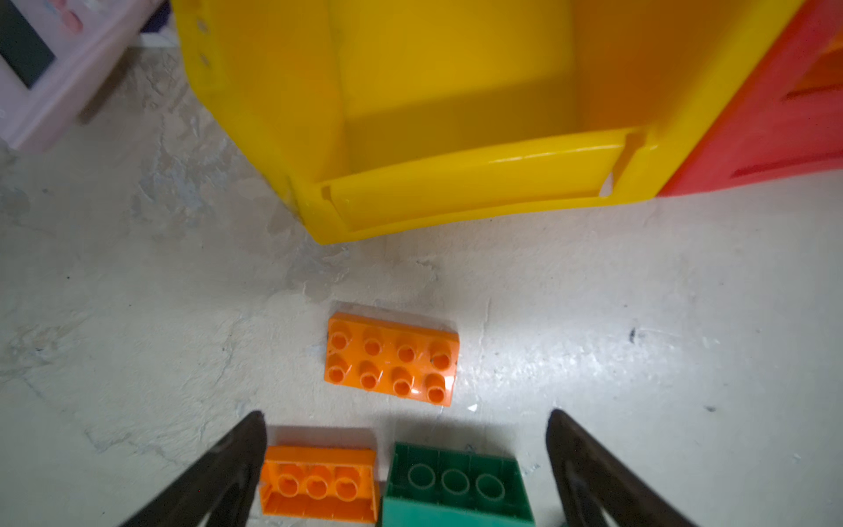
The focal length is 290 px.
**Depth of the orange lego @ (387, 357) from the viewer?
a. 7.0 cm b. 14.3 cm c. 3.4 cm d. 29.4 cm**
b

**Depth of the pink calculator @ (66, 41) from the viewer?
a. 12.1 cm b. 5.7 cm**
a

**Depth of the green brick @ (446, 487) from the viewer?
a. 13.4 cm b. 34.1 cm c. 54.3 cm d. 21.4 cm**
a

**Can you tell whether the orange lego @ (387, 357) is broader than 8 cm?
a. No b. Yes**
a

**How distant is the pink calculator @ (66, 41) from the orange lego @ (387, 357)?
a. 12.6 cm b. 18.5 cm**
b

